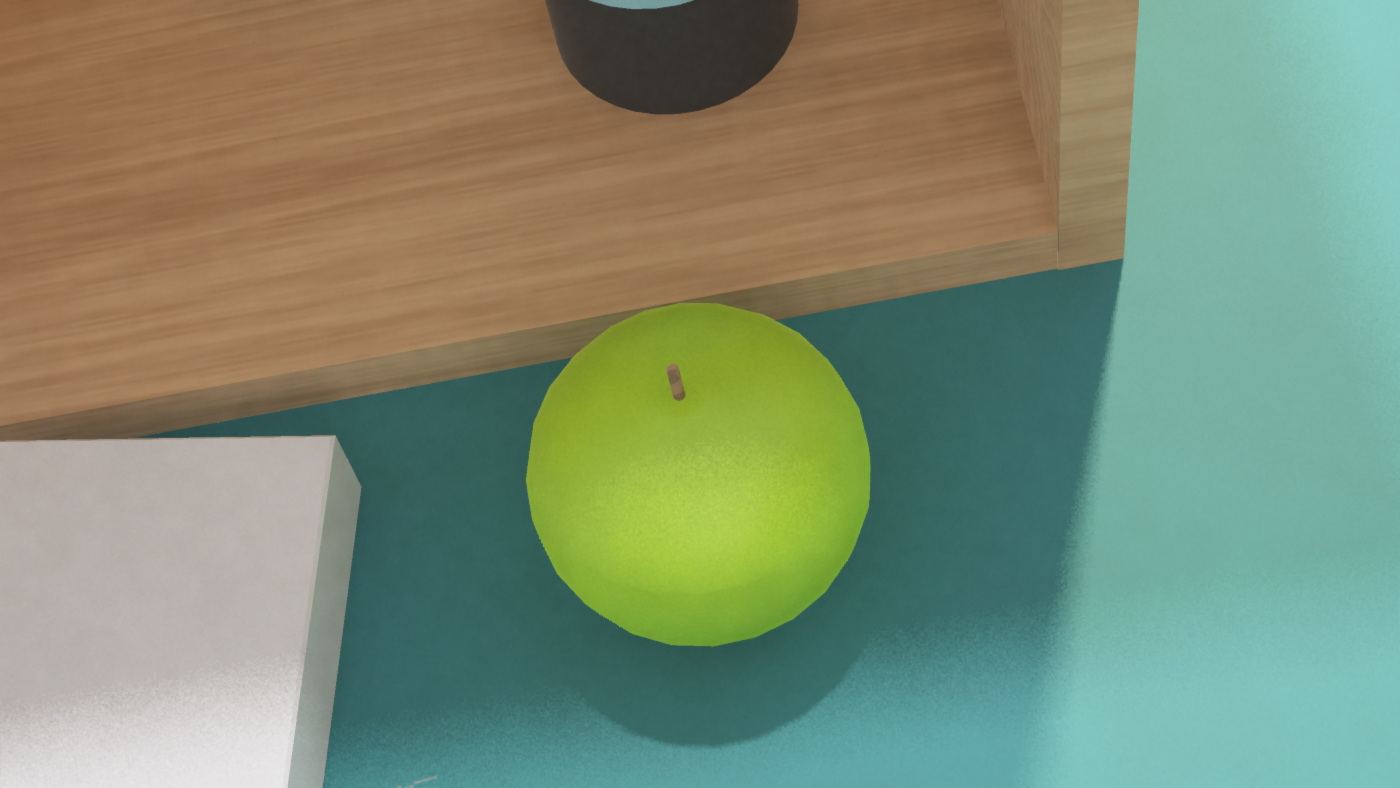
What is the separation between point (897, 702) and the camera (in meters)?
0.519

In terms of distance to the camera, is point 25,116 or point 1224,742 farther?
point 25,116

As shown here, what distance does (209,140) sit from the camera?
1.956 feet

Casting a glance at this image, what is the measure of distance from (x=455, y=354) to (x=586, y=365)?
72 millimetres

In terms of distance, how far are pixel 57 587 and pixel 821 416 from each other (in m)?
0.170

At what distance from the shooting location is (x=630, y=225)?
569 millimetres

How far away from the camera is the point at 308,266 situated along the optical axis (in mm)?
574

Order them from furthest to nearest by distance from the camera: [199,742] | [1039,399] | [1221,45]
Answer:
[1221,45] > [1039,399] > [199,742]

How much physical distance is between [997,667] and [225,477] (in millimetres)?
172

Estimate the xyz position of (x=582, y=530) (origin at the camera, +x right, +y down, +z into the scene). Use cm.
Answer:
(-2.3, 2.7, 48.9)

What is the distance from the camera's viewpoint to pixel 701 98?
58.0 centimetres

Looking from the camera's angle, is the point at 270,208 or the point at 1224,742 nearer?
the point at 1224,742

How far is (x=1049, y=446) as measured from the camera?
545 mm

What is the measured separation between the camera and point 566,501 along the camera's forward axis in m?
0.491

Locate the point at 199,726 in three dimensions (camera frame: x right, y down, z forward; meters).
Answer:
(-0.103, 0.069, 0.507)

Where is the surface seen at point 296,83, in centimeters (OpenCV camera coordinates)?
(-9.9, -7.6, 60.2)

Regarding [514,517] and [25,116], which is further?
[25,116]

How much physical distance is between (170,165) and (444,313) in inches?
3.33

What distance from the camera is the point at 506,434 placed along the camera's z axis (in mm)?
563

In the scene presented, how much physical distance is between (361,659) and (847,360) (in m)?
0.129

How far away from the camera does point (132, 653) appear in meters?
0.517

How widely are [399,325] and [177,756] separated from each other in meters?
0.114

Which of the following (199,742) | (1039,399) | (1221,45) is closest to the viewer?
(199,742)
